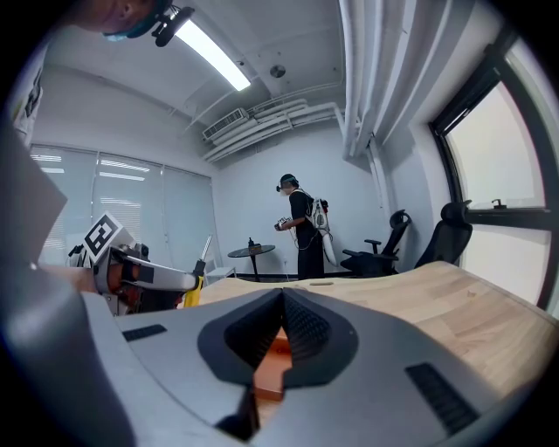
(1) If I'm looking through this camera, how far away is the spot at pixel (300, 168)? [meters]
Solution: 2.16
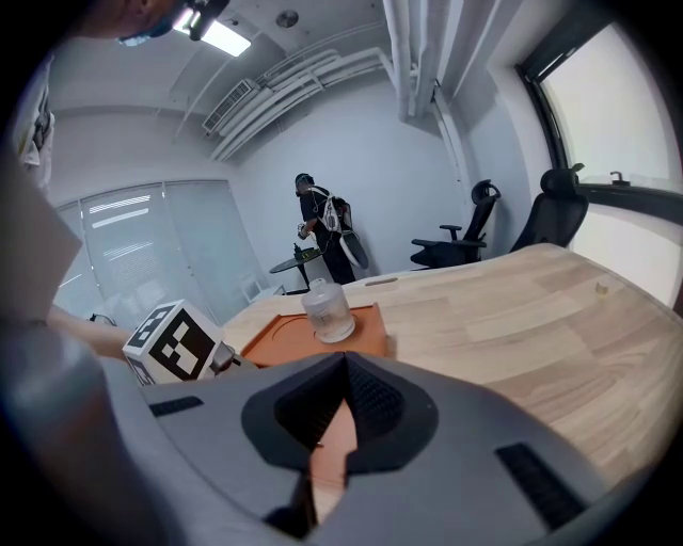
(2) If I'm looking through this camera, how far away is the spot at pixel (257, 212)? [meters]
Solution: 2.30
